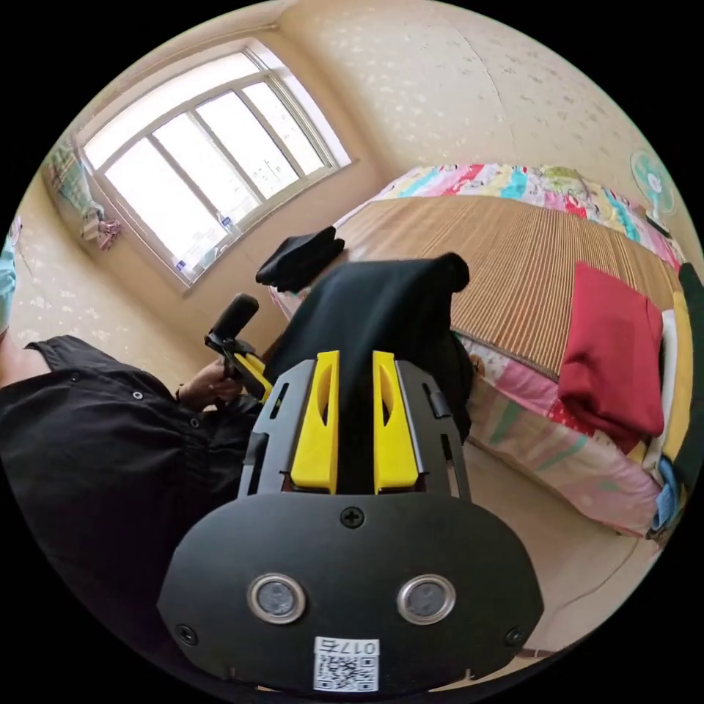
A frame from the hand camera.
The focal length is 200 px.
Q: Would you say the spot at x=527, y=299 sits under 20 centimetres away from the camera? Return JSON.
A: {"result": false}
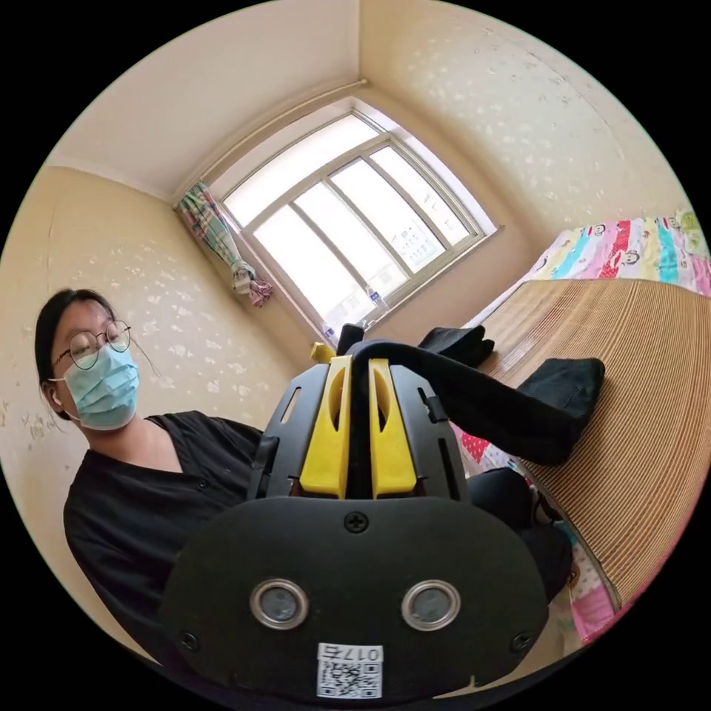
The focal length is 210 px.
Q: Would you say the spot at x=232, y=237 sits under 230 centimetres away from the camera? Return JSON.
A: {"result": true}
